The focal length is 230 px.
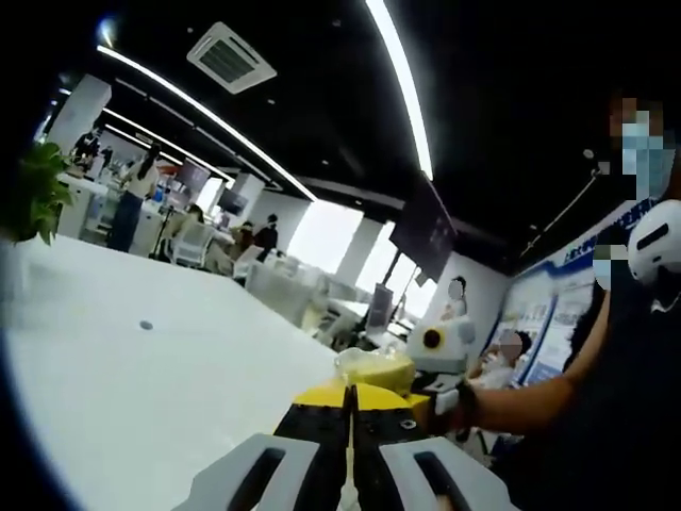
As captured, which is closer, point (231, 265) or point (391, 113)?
point (391, 113)

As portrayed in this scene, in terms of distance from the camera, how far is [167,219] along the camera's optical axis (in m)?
2.369

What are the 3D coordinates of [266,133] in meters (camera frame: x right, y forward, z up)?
(-1.542, 3.243, 2.601)

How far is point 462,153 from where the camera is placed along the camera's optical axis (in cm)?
211.9

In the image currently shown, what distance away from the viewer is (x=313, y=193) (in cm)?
551.5

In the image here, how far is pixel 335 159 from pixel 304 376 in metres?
3.863

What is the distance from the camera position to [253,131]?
3.224 meters

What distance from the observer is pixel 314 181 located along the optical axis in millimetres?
4768

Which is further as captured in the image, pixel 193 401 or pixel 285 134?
pixel 285 134

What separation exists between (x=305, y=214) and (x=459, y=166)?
428.9 cm

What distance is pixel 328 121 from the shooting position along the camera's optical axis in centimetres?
258.2

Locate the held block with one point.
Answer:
[372,367]

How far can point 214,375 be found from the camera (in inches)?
15.57

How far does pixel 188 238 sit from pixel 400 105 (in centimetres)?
289.1

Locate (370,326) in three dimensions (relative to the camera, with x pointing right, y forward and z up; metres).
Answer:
(0.087, 1.027, -0.224)

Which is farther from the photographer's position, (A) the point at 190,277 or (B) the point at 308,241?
(B) the point at 308,241

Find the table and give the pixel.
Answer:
(160,394)

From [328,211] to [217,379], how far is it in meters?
5.584

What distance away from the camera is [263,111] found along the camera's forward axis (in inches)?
100.14
